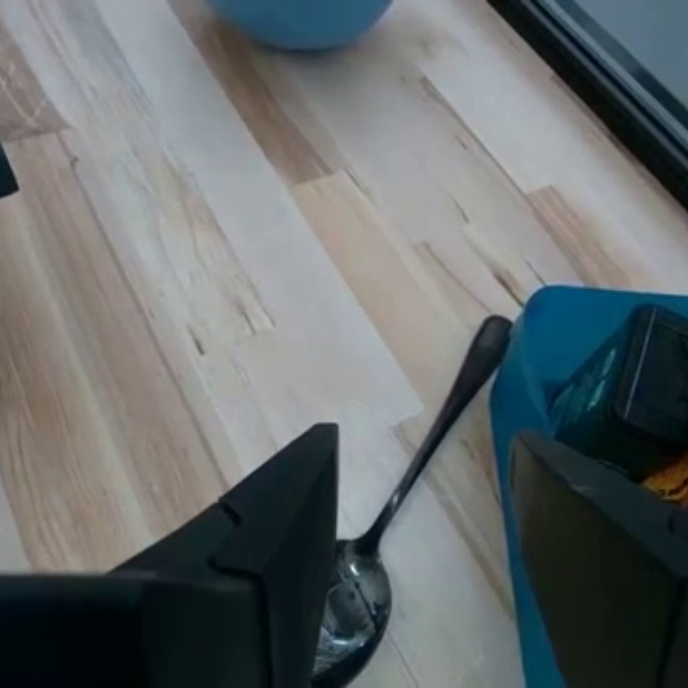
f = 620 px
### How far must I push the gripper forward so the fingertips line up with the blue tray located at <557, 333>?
162 millimeters

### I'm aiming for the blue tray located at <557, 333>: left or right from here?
right

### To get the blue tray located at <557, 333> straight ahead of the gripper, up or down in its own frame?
down

